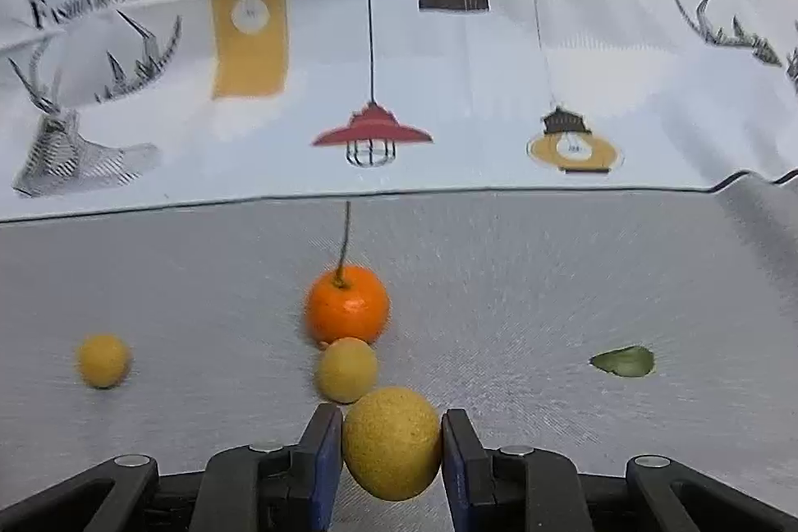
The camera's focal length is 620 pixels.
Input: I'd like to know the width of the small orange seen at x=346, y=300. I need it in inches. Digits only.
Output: 1.5
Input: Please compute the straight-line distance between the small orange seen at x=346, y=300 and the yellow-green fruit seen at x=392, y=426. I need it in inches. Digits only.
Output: 5.7
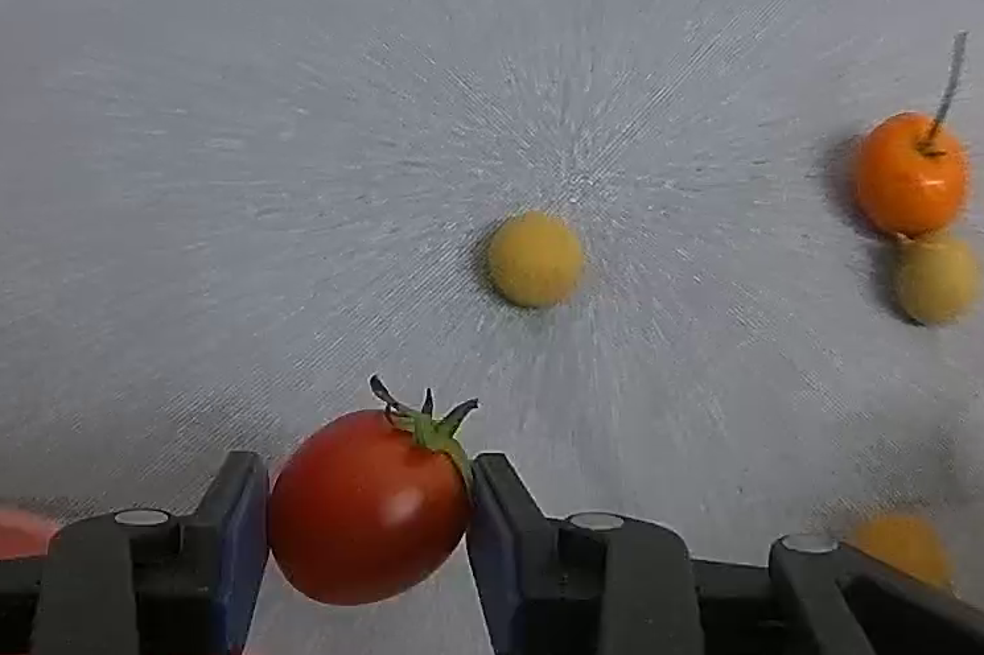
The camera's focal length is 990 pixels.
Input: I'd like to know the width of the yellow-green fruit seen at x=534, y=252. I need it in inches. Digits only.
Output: 1.1
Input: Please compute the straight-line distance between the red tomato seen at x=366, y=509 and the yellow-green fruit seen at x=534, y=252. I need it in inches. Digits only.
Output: 5.8
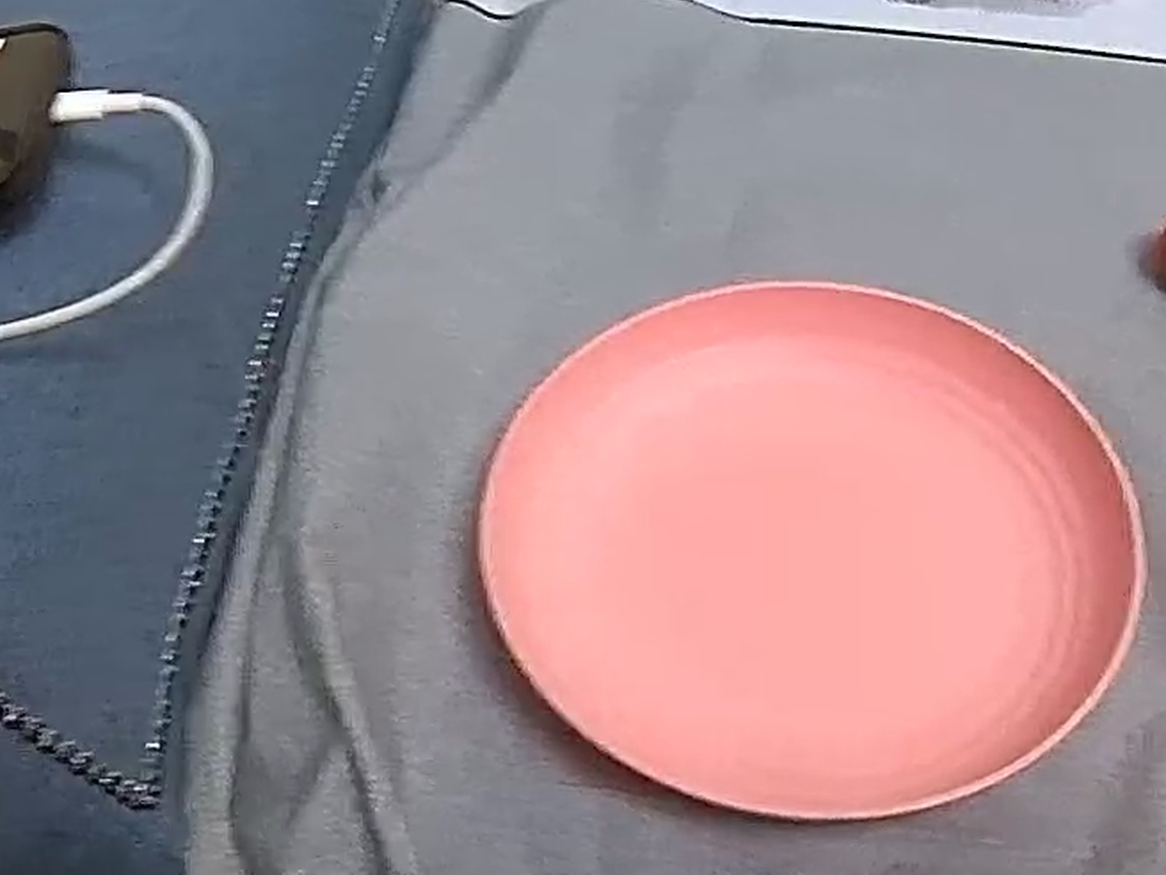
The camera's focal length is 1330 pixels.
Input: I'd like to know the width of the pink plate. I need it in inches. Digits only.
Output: 7.8
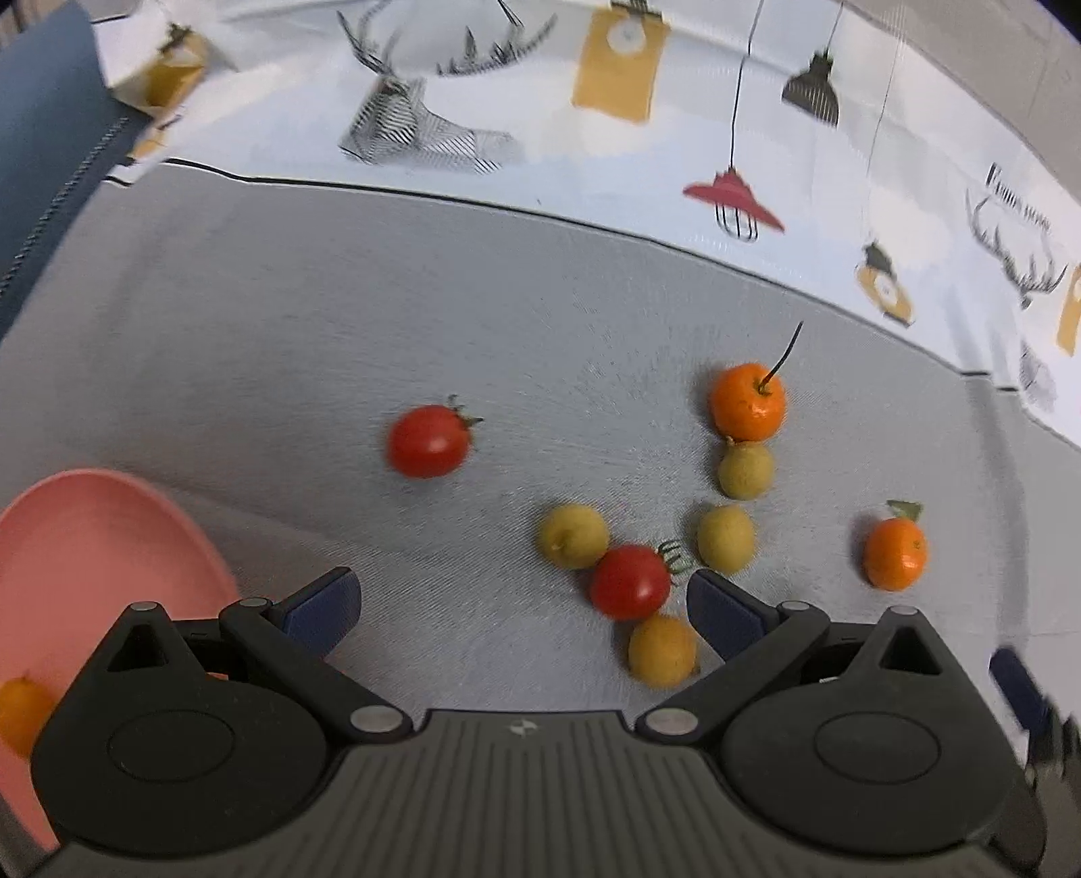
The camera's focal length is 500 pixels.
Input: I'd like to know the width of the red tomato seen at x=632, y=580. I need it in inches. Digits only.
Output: 1.2
